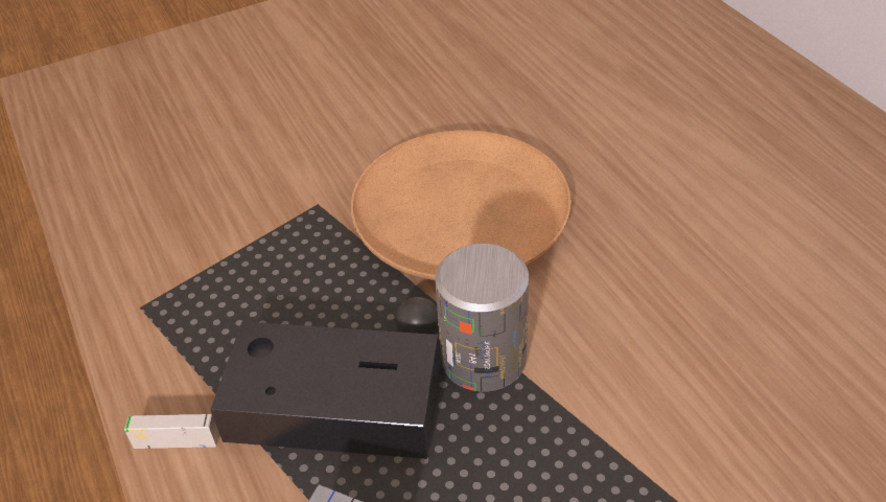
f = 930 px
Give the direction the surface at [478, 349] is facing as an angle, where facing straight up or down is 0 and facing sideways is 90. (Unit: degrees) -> 90 degrees
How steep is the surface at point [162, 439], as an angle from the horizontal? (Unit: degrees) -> 90 degrees
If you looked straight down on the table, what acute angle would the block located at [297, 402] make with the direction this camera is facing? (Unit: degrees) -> 80 degrees
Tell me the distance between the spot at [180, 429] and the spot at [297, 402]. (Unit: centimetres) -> 9.8cm
